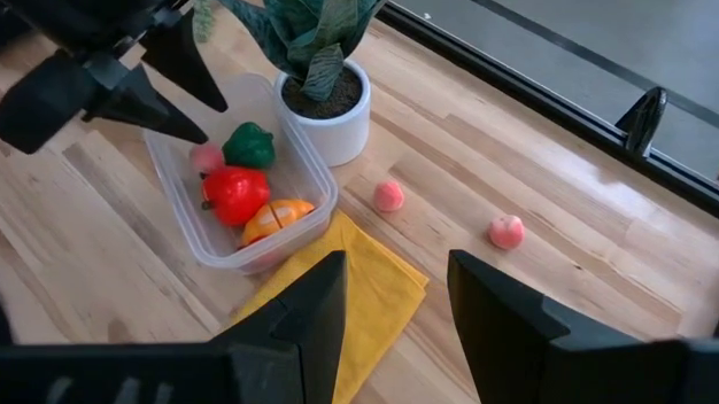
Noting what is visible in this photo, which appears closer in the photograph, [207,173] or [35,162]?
[207,173]

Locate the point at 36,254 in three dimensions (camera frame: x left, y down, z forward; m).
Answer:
(0.317, 0.051, 0.368)

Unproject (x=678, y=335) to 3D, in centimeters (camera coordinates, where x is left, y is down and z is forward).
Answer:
(-29.2, 12.3, 33.3)

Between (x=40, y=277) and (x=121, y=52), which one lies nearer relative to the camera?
(x=121, y=52)

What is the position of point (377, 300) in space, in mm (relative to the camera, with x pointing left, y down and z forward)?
(-16, 89, 337)

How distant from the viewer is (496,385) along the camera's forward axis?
0.075 metres

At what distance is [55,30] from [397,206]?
284 millimetres

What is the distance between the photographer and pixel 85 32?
209 mm

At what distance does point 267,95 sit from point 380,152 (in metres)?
0.135

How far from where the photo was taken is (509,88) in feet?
1.487

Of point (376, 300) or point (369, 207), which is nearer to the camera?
point (376, 300)

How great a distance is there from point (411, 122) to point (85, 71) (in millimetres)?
314

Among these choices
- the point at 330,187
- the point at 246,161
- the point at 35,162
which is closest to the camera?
the point at 330,187

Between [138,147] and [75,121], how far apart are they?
9.3cm

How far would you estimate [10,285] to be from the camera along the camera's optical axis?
354 millimetres

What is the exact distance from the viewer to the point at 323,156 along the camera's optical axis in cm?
39.1

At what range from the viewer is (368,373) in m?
0.312

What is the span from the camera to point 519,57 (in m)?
1.678

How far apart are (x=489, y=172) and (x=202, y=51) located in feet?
1.308

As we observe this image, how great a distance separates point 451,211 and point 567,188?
0.133 meters

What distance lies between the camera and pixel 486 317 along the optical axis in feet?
0.258

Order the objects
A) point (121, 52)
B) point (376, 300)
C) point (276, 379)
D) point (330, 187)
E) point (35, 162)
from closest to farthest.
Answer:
point (276, 379) < point (121, 52) < point (330, 187) < point (376, 300) < point (35, 162)

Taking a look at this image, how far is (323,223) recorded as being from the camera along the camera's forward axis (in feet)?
1.065
